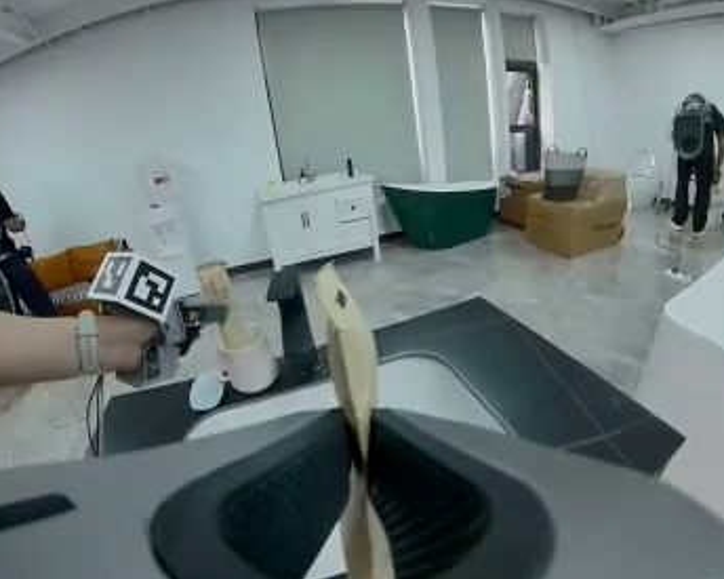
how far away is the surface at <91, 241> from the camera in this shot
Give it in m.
Relative to the camera, the surface at <91, 241> sits at a depth of 2.56 m.
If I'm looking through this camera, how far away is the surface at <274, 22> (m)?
The camera sees the surface at <274, 22> at a depth of 2.34 m.
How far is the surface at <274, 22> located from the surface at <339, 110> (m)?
Measured in 3D, the distance from the surface at <274, 22> to the surface at <339, 110> is 1.09 m.
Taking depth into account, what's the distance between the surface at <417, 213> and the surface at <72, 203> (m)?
In the real scene, the surface at <417, 213> and the surface at <72, 203> are separated by 3.35 m, point to point.
